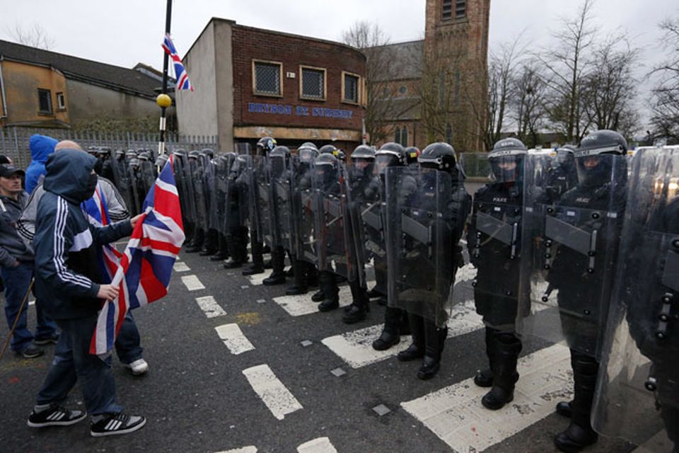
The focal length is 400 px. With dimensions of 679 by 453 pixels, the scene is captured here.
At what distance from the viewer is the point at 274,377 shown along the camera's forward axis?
359 cm

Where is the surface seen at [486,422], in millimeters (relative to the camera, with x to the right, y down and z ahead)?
(1091, 1454, 2959)

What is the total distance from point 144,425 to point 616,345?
312cm

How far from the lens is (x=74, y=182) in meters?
2.59

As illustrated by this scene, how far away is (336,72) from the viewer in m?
20.0

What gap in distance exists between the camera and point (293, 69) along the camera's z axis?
61.1 ft

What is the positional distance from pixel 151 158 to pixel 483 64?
23210mm

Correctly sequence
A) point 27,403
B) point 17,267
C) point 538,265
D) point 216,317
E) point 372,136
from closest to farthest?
point 538,265, point 27,403, point 17,267, point 216,317, point 372,136

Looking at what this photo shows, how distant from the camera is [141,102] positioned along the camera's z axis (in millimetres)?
28750

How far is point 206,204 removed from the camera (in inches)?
314

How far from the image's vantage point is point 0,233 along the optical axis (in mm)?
3881

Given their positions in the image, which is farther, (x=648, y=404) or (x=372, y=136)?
(x=372, y=136)

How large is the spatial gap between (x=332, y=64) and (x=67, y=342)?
19208 mm

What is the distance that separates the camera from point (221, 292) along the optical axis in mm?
5957

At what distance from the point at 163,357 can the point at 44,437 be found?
123 cm

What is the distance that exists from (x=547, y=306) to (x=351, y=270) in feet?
8.14

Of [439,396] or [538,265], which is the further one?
[439,396]

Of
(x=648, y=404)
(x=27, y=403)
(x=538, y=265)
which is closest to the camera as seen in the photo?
(x=648, y=404)

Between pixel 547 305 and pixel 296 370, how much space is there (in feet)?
7.32

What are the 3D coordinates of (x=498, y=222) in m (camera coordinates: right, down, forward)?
(1.15, -0.03, 2.88)

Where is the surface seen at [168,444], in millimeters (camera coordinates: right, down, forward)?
(-1186, 1510, 2764)

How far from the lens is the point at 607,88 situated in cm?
1897

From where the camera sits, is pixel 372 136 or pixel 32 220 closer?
pixel 32 220
